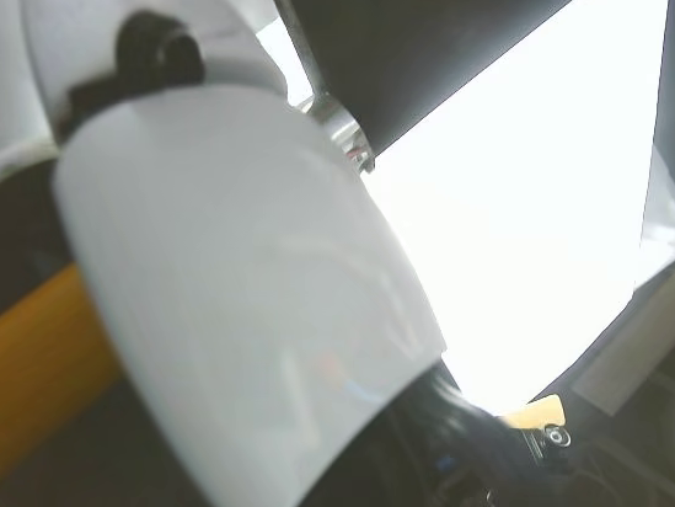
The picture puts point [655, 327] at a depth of 1.72 meters.
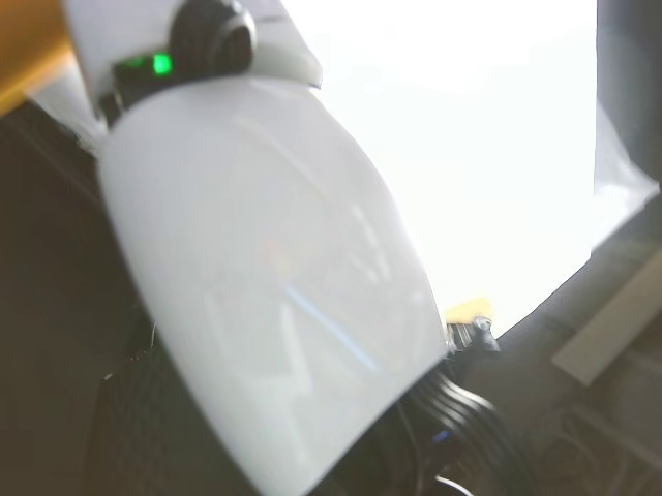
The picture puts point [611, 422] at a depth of 1.57 meters.
